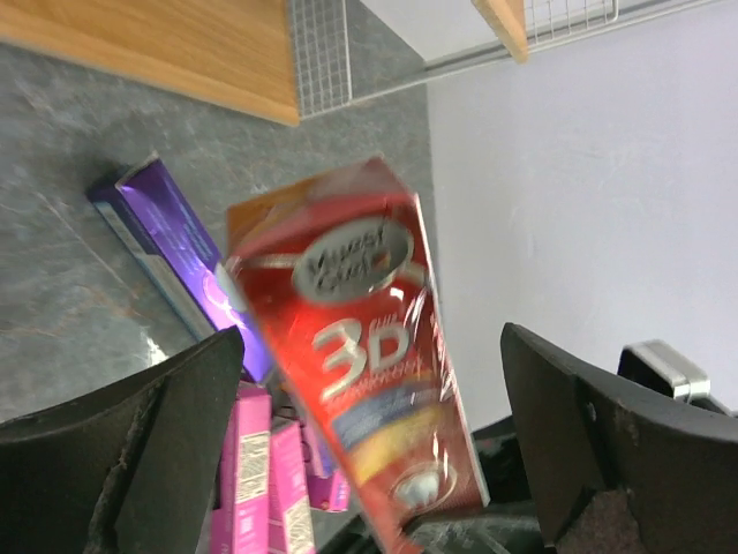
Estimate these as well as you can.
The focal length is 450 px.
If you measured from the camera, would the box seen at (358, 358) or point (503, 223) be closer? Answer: the box seen at (358, 358)
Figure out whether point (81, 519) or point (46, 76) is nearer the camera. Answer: point (81, 519)
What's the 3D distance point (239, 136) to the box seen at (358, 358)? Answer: ~346 millimetres
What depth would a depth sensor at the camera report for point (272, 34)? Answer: ~458 millimetres
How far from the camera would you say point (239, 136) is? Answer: ~431 millimetres
